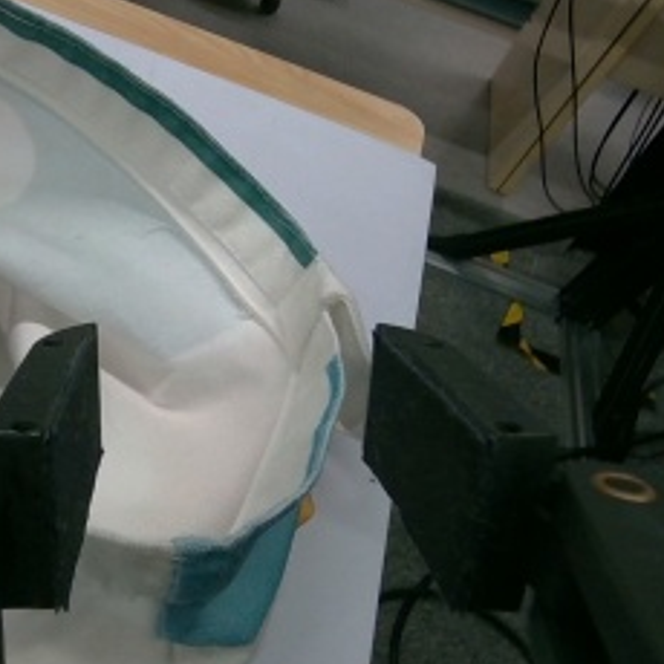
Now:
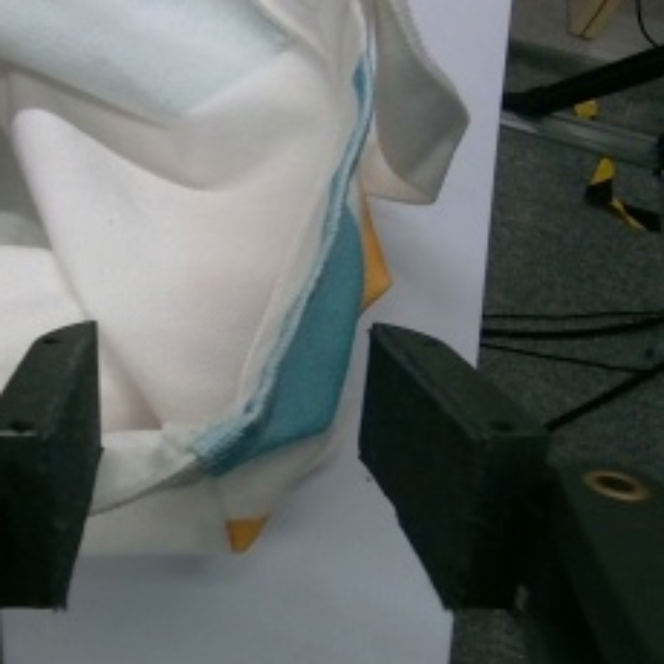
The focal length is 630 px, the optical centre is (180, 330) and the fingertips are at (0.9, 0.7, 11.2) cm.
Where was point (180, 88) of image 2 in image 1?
[167, 339]
